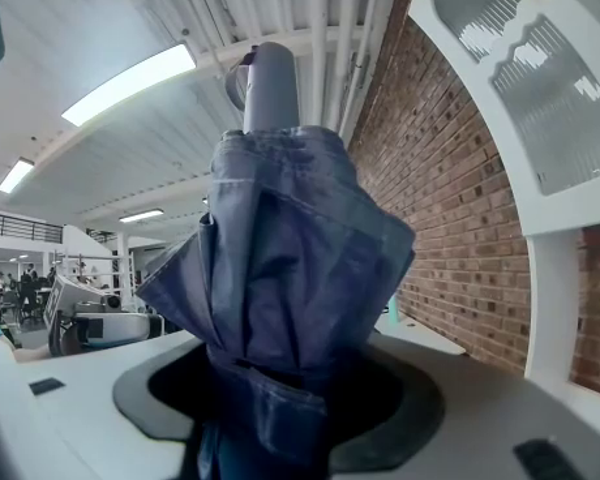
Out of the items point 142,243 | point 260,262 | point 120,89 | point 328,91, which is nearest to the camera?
point 260,262

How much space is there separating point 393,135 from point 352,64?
58.0 centimetres

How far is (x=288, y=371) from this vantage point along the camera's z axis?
0.247 feet

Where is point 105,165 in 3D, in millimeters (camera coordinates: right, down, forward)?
(-2813, -1106, 1956)

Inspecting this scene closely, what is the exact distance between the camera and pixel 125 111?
1.228m

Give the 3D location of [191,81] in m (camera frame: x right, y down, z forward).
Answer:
(-0.813, -1.246, 1.136)

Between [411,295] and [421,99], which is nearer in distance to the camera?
[421,99]

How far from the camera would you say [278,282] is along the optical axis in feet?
0.248

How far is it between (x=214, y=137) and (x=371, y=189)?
1.976m

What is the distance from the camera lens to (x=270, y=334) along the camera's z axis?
73 mm

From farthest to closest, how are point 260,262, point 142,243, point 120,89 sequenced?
point 142,243, point 120,89, point 260,262

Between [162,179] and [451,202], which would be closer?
[451,202]

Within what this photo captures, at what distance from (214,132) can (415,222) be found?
2321mm

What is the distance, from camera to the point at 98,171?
2031 mm

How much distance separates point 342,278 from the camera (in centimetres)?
7.4

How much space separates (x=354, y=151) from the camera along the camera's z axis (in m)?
2.098

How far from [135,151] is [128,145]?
0.180 meters

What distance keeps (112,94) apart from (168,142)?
4.318 ft

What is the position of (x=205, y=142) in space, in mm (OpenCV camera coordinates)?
(-1216, -1285, 2235)

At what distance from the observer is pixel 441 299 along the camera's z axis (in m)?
1.006

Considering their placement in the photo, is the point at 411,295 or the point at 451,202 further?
the point at 411,295

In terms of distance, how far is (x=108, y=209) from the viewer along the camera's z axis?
121.13 inches

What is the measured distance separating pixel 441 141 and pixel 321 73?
3.028 feet
